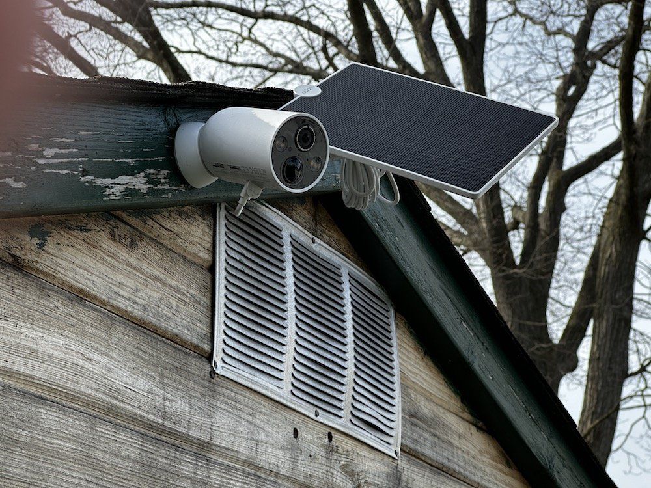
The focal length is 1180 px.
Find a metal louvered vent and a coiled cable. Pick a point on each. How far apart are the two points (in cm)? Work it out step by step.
Metal louvered vent: at (304, 325), depth: about 107.4 cm
Coiled cable: at (364, 185), depth: about 100.2 cm
Difference in the image plane: about 13.5 cm
Depth difference = 107.4 - 100.2 = 7.2 cm
Straight-line distance = sqrt(difference in the image plane^2 + depth difference^2) = sqrt(13.5^2 + 7.2^2) = 15.3 cm
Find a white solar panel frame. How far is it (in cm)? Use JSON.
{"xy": [423, 177], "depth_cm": 89.4}
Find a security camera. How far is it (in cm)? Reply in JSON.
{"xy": [253, 151], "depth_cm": 86.1}
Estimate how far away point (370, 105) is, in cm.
102.3
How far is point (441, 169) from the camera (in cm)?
90.8
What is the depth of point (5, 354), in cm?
79.7
